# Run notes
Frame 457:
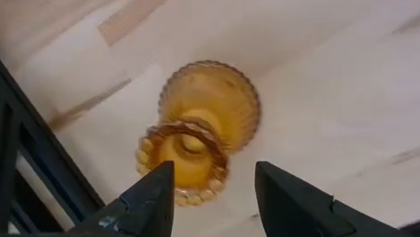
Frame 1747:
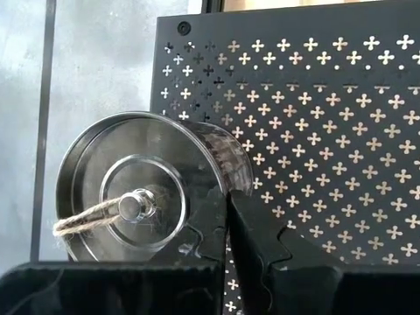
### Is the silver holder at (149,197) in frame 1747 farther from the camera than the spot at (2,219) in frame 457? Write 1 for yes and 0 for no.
0

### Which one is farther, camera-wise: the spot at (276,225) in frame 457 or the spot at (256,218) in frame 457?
The spot at (256,218) in frame 457

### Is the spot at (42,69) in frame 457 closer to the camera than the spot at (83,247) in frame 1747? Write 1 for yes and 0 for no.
0

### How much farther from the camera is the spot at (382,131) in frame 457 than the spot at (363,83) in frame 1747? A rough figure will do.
2in

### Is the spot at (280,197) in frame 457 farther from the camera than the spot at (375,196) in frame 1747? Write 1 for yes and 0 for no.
0

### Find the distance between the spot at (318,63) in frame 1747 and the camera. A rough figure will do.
About 6in

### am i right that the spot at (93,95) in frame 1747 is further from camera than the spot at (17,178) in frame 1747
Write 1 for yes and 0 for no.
0

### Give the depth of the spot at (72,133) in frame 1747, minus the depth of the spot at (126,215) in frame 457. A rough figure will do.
52in

